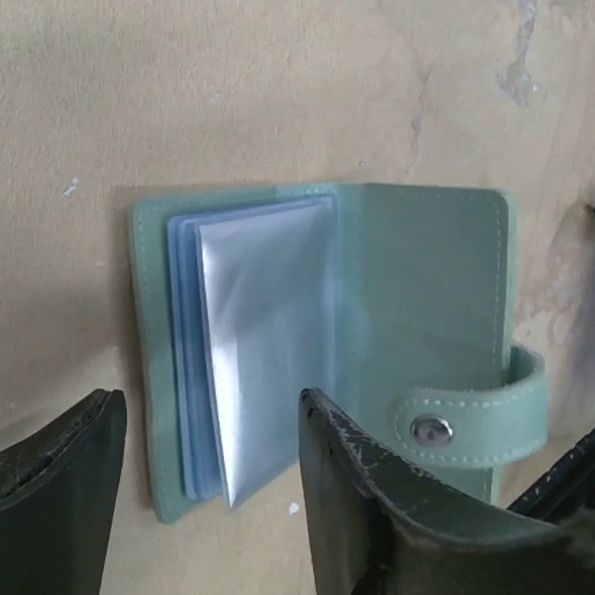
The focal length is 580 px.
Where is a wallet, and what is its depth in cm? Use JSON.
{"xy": [389, 271], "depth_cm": 19.2}
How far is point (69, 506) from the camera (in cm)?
9.6
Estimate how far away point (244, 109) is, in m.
0.187
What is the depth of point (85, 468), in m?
0.106
